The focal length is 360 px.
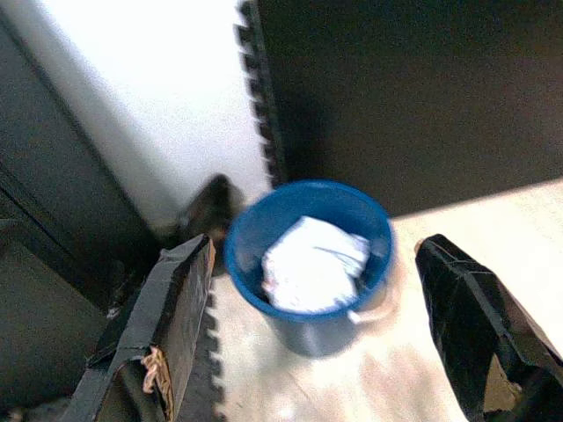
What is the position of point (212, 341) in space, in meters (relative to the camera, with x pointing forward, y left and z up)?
(0.872, 0.164, -0.332)

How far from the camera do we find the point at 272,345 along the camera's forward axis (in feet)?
2.763

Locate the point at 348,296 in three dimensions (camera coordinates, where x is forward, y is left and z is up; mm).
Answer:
(723, -141, -184)

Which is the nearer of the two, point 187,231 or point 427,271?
point 427,271

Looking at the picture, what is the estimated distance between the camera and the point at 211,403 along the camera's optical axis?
2.569ft

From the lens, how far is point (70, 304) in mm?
614

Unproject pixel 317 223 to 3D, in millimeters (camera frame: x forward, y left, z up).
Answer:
(780, -82, -38)

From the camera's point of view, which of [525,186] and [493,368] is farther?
[525,186]

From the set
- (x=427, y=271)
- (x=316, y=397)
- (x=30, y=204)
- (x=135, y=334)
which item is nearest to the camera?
(x=135, y=334)

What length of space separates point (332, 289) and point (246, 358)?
0.281 m

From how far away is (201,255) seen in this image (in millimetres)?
94

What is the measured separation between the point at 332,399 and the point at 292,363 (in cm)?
11.5

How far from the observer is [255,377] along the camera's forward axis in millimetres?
802

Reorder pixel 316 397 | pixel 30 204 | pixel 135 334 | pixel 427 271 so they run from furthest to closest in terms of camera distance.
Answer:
1. pixel 316 397
2. pixel 30 204
3. pixel 427 271
4. pixel 135 334

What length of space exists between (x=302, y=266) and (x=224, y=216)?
0.925 ft

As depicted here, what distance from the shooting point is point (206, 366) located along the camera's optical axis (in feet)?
2.737

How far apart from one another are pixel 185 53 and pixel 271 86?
8.30 inches

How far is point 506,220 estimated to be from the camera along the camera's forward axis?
0.959m

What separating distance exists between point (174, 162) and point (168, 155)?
2.4 cm

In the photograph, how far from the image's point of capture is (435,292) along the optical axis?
9.2cm

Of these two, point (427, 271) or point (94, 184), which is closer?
point (427, 271)

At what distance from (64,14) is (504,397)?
0.803m

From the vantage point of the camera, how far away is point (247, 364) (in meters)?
0.823
